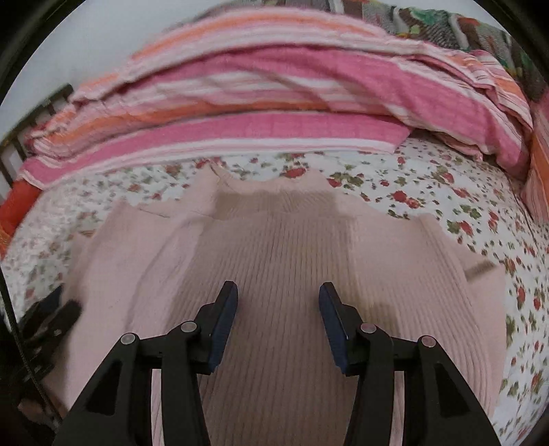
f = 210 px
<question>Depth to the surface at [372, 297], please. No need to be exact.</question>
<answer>around 12 centimeters</answer>
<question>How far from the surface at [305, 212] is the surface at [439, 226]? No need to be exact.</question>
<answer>around 12 centimeters</answer>
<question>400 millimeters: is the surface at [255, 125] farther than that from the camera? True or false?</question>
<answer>false</answer>
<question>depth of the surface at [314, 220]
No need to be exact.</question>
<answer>around 17 centimeters</answer>
